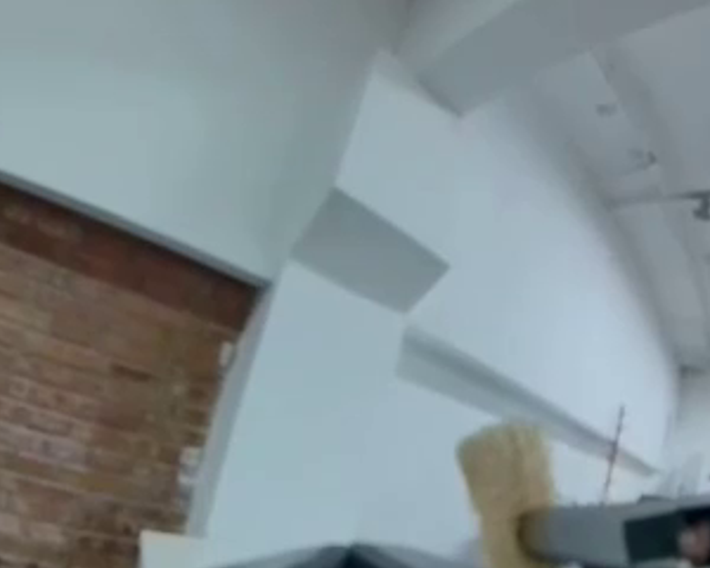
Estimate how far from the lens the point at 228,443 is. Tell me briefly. The point at 228,443 appears at a camera distance of 73.2 cm.
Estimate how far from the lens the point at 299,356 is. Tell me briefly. The point at 299,356 appears at a camera distance of 86.9 cm.
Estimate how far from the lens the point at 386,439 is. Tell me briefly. The point at 386,439 appears at a camera distance of 121.6 cm.
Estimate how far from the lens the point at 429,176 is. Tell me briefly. The point at 429,176 appears at a camera distance of 101.5 cm.
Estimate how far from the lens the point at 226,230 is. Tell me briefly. The point at 226,230 appears at a camera distance of 87.7 cm.
